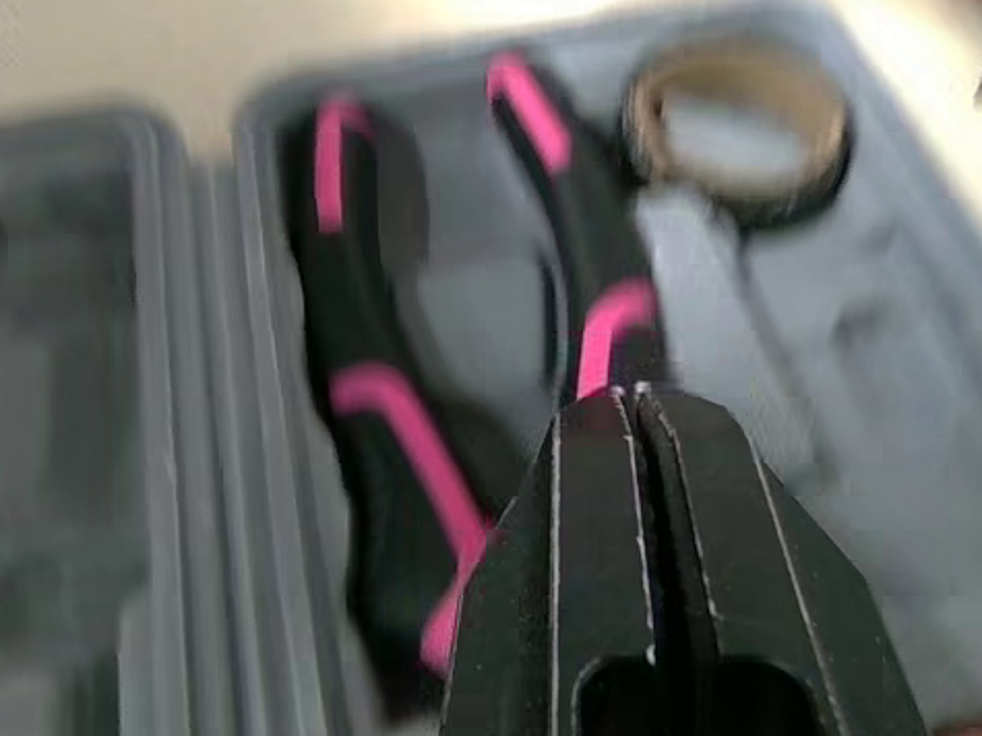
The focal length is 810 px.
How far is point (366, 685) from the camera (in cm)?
10.4
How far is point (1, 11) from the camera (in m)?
0.197
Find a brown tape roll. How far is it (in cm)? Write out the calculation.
Location: (765, 75)
Edges: (637, 74), (841, 174)
Apparent size = √((841 − 637)² + (174 − 74)²) = 227 px
Actual size ≈ 4.2 cm
Depth = focal length × actual size / apparent size = 810 × 4.2 / 227 = 15.0 cm
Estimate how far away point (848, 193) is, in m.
0.150
